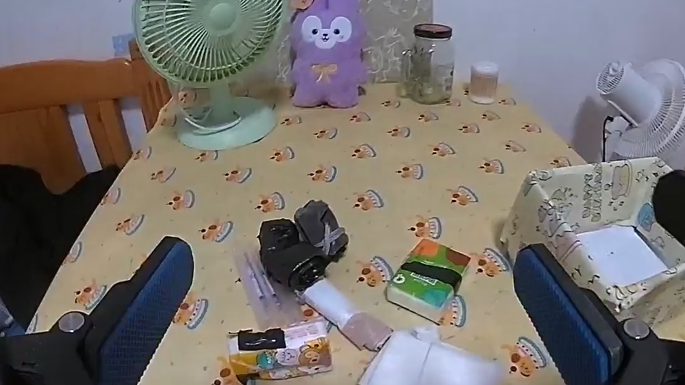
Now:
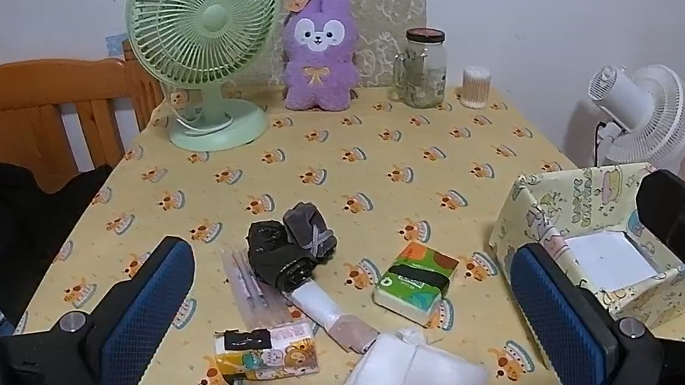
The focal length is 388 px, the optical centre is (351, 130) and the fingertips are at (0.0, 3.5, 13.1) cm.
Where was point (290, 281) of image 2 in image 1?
[303, 280]
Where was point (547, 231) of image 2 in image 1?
[559, 226]
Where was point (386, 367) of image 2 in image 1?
[400, 365]
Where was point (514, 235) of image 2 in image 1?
[525, 231]
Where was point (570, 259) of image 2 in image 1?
[583, 255]
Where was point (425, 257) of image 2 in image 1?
[437, 254]
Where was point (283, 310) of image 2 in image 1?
[295, 309]
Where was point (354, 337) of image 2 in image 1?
[367, 335]
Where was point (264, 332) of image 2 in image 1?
[278, 331]
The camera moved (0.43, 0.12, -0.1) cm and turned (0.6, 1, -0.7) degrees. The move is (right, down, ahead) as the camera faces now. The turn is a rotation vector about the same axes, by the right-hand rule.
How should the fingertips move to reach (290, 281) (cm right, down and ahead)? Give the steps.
Match in image 1: (303, 280)
Lens distortion: small
With the camera's turn undone = (303, 280) rotated by (-0.6, -1, 0.7) degrees = (294, 284)
Shift in x = 294 - 290 = 4 px, too small to triangulate
Depth by eye: about 31.0 cm
Right of the camera: about -5.1 cm
Down from the camera: about 12.9 cm
From the fingertips = (right, down, depth) - fingertips = (-5.1, 12.9, 31.0) - (0.0, 3.5, 13.1) = (-5.1, 9.4, 17.9) cm
Is that point where the fingertips would close? no
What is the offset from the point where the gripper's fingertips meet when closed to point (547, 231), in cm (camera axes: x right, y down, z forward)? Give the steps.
Match in image 1: (559, 226)
Lens distortion: too large to triangulate
Depth by eye: about 27.0 cm
Right of the camera: about 15.4 cm
Down from the camera: about 7.9 cm
From the fingertips = (right, down, depth) - fingertips = (15.4, 7.9, 27.0) - (0.0, 3.5, 13.1) = (15.4, 4.4, 13.9) cm
Is that point where the fingertips would close? no
